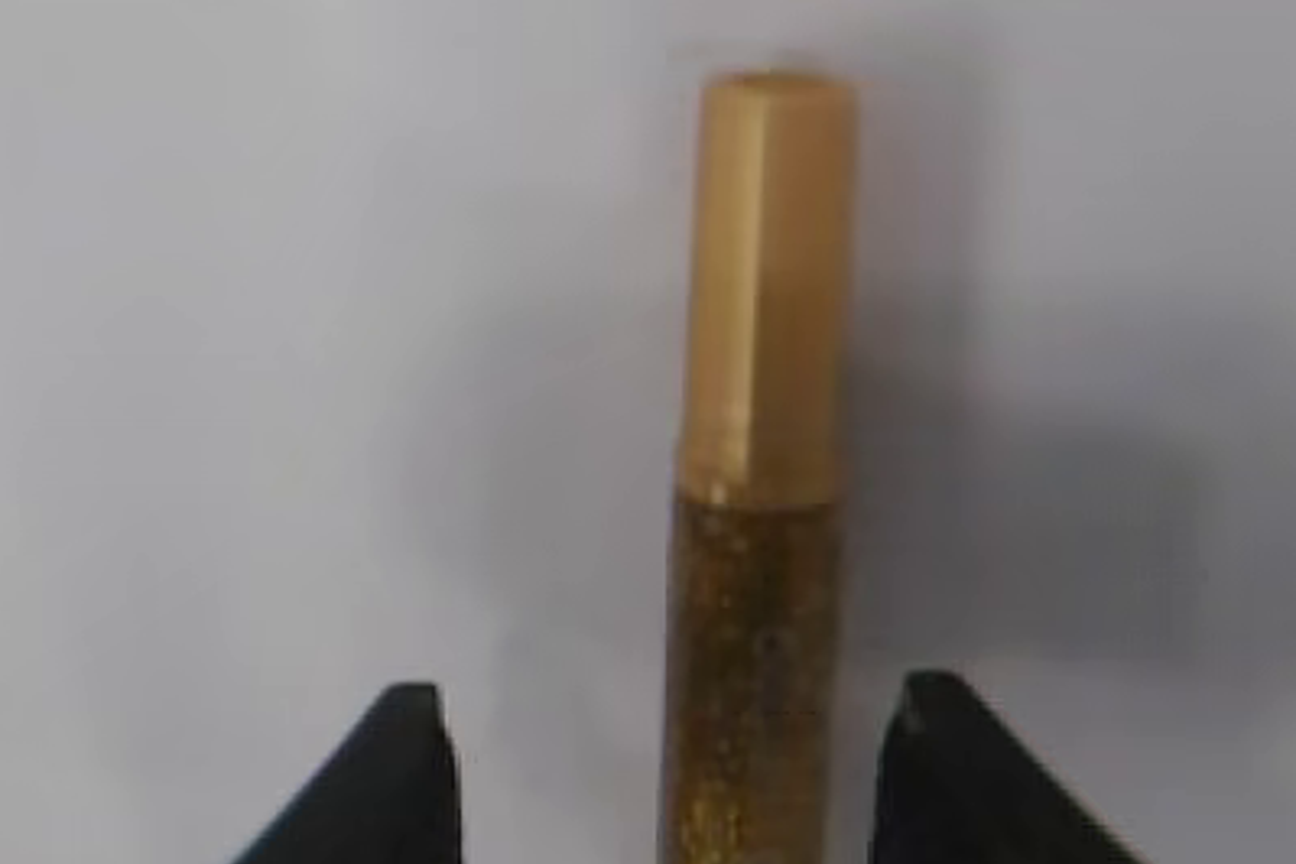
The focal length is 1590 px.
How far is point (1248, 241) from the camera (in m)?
0.125
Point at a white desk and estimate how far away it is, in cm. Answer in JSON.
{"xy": [17, 164], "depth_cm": 14.0}
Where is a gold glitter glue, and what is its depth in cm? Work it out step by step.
Pixel: (748, 846)
Edges: (666, 647), (835, 654)
Size in the image = sqrt((835 - 666)^2 + (654 - 647)^2) = 169 px
Actual size ≈ 1.4 cm
Depth = focal length * actual size / size in the image = 1590 * 1.4 / 169 = 13.2 cm
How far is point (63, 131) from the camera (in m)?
0.139
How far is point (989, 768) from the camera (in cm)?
10.1
